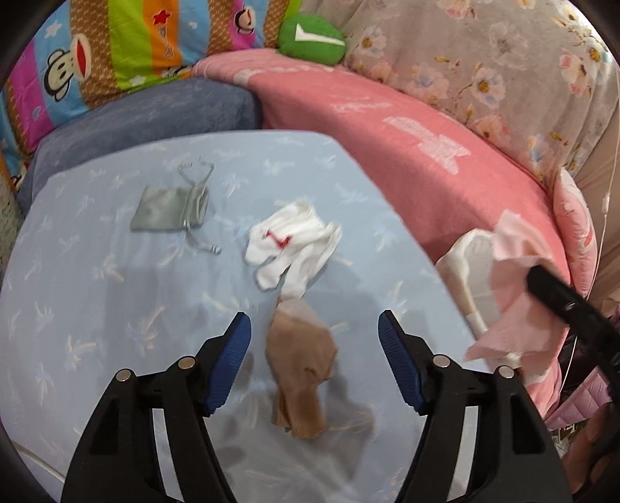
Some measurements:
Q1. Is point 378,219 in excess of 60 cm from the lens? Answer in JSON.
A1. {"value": false}

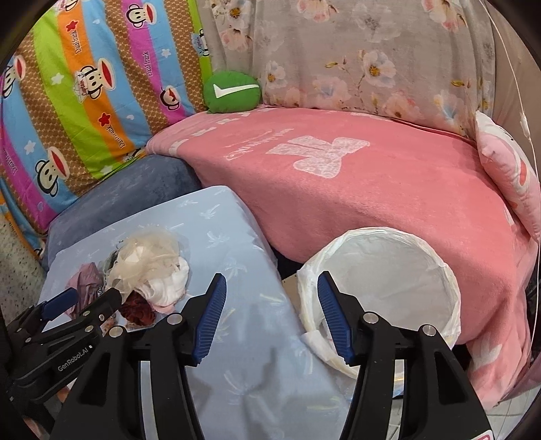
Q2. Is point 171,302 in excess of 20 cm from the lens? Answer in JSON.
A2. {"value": true}

